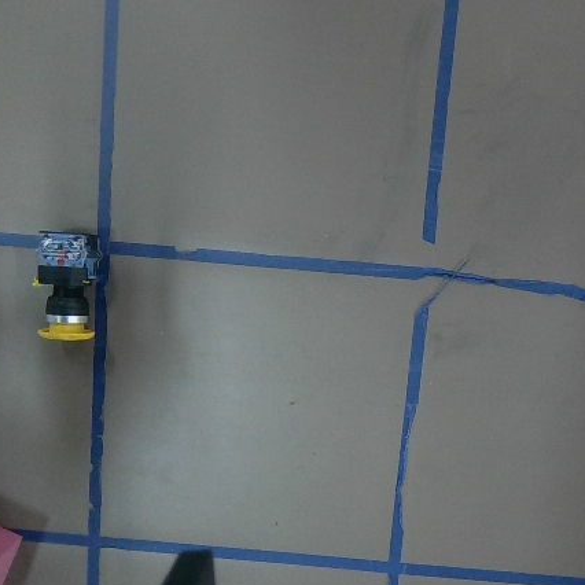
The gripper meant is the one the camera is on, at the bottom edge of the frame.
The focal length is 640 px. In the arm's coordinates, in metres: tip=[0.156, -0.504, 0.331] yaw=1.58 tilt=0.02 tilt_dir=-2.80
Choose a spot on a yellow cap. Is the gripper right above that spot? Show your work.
Yellow cap: pixel (59, 330)
Where the gripper would land: (379, 371)
Error right in the image: about -0.230 m
Error up in the image: about 0.040 m
Image right, in the arm's axes = (cos(yaw), sin(yaw)) = (cos(1.58), sin(1.58)) = (-0.009, 1.000)
Image up, in the arm's axes = (-sin(yaw), cos(yaw)) = (-1.000, -0.009)
Move = error right * image right + error up * image up = -0.230 * (-0.009, 1.000) + 0.040 * (-1.000, -0.009) = (-0.038, -0.230) m
Goal = tip + move = (0.156, -0.504) + (-0.038, -0.230) = (0.118, -0.734) m
Length of the move = sqrt((-0.038)^2 + (-0.230)^2) = 0.233 m
Lined up (within 0.02 m)? 0.233 >= 0.02, so no
